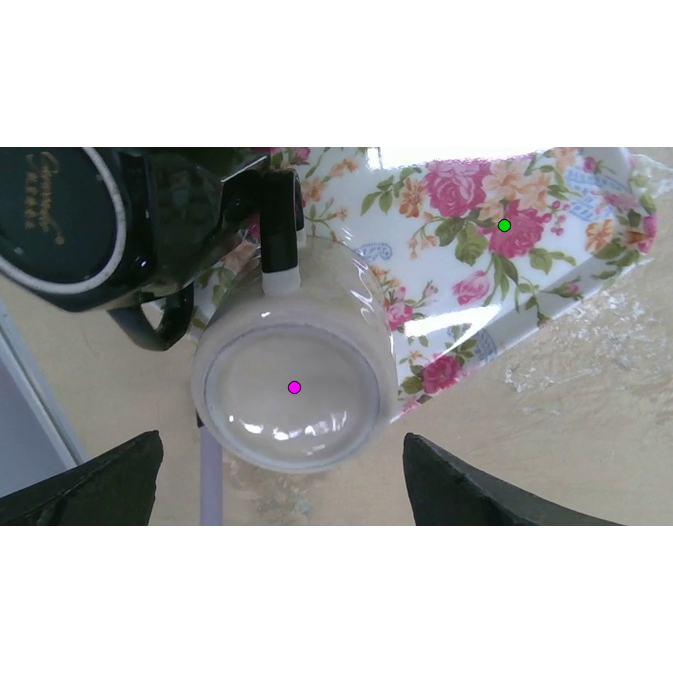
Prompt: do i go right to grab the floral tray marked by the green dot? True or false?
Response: true

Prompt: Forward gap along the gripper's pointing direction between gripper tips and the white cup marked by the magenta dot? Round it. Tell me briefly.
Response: Still 0.02 m.

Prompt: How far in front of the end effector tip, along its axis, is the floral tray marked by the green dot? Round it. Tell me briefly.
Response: 0.11 m from the fingertips.

